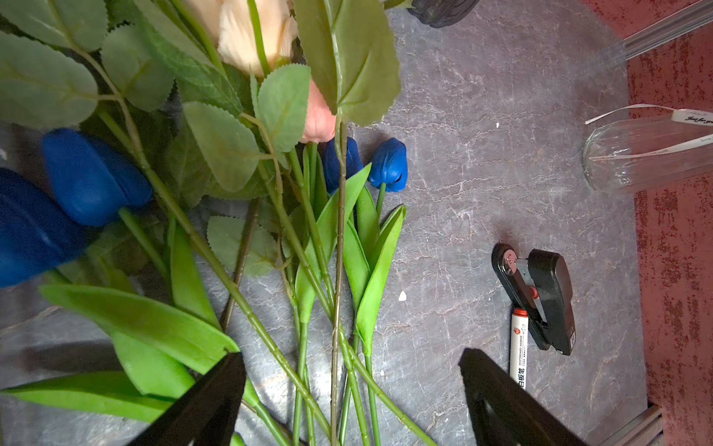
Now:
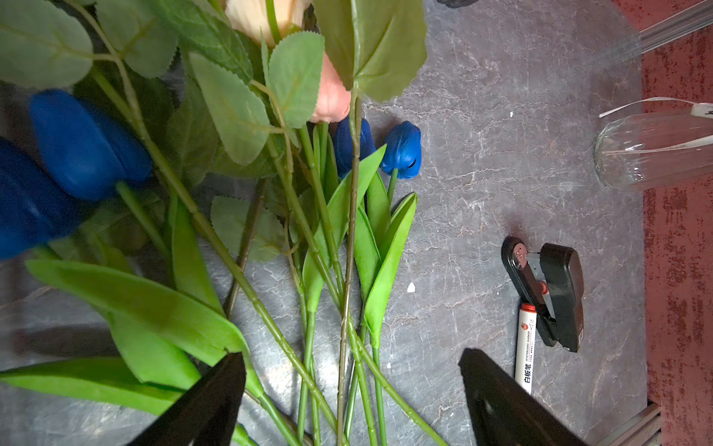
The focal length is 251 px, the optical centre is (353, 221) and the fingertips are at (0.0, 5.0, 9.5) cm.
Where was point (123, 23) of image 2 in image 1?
[125, 63]
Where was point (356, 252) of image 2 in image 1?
[346, 264]
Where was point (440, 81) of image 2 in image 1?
[426, 97]
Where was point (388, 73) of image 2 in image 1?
[368, 100]
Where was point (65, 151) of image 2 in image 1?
[72, 184]
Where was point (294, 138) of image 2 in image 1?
[283, 161]
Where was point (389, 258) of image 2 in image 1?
[378, 270]
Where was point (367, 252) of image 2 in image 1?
[357, 264]
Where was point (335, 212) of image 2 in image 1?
[324, 228]
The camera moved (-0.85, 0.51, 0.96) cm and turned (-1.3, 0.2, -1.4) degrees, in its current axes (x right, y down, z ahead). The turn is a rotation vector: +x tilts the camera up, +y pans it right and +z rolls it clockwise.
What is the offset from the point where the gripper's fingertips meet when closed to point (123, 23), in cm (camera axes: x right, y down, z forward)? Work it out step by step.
Match in image 1: (125, 63)
Lens distortion: small
Without the rotation = (125, 63) rotated by (1.3, -0.2, 1.4) degrees = (124, 49)
Parallax in y = 49 − 23 = 26 px
Pixels from centre = 49 − 221 = -172 px
Depth = (focal length × move down − pixels from centre × move ahead) ÷ parallax = (251 × 0.51 − (-172) × 0.96) ÷ 26 = (128.01 − (-165.12)) ÷ 26 = 293.13 ÷ 26 = 11.3 cm
Right of the camera ≈ -10.4 cm
Down from the camera ≈ -8.4 cm
Offset = (right, down, depth) − fingertips = (-10.4, -8.4, 11.3) − (0.0, 5.0, 9.5) = (-10.4, -13.4, 1.8) cm
Between the fingers? no
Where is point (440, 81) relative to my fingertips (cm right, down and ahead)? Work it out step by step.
Match in image 1: (426, 97)
Lens distortion: small
Without the rotation = (426, 97) rotated by (1.3, -0.2, 1.4) degrees = (429, 92)
Parallax in x = 429 − 440 = -11 px
Pixels from centre = 429 − 353 = 76 px
Depth = (focal length × move right − pixels from centre × move ahead) ÷ parallax = (251 × (-0.85) − 76 × 0.96) ÷ (-11) = (-213.35 − 72.96) ÷ (-11) = -286.31 ÷ (-11) = 26.0 cm
Right of the camera ≈ 9.0 cm
Down from the camera ≈ -13.5 cm
Offset = (right, down, depth) − fingertips = (9.0, -13.5, 26.0) − (0.0, 5.0, 9.5) = (9.0, -18.5, 16.5) cm
Between the fingers? no
